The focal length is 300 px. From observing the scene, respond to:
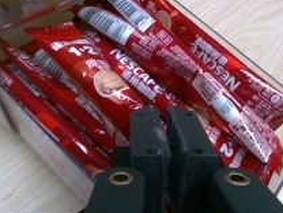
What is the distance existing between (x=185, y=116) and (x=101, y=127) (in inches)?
2.12

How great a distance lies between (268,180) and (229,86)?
2.50 inches

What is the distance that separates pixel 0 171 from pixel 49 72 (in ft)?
0.295

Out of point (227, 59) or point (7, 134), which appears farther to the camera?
point (7, 134)

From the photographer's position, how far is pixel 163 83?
174 mm

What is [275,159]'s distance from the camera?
0.148 metres

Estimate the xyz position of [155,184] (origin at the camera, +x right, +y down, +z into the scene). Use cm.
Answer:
(0.4, 2.1, 7.8)

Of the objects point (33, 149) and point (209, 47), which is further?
point (33, 149)

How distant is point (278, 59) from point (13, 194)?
0.260 metres

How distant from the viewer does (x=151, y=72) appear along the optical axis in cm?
17.2

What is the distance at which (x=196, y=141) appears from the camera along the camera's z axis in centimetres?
8.3

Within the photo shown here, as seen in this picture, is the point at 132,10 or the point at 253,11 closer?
the point at 132,10

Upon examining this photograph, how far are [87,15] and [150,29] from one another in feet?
0.124

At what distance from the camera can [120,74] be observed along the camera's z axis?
0.166m

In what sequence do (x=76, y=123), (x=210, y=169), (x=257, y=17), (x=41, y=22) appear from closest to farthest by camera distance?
(x=210, y=169), (x=76, y=123), (x=41, y=22), (x=257, y=17)

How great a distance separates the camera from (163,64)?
0.162 metres

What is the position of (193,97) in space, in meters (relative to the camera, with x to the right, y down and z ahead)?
(0.029, -0.005, 0.163)

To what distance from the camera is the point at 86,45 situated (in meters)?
0.138

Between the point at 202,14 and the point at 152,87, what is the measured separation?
190 millimetres

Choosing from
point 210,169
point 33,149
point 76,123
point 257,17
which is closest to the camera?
point 210,169

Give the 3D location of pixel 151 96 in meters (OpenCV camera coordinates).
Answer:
(0.005, -0.006, 0.161)

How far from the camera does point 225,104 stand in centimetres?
14.9

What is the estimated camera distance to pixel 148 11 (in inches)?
7.58
